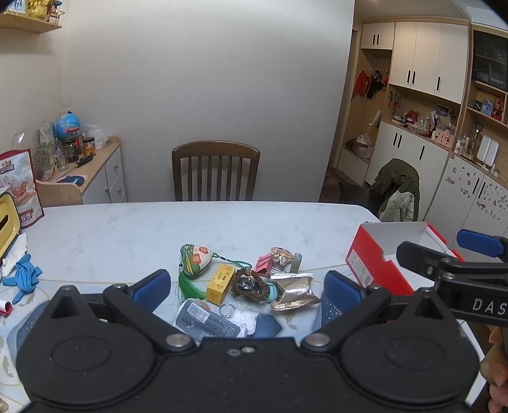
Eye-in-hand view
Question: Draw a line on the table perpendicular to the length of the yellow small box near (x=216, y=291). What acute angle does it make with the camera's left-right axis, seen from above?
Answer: roughly 11°

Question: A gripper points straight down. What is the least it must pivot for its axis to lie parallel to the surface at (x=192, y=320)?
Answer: roughly 36°

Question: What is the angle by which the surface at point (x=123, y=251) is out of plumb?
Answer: roughly 90°

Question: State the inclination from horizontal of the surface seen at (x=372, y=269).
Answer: roughly 90°

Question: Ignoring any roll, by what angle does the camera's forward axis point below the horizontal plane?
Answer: roughly 30°

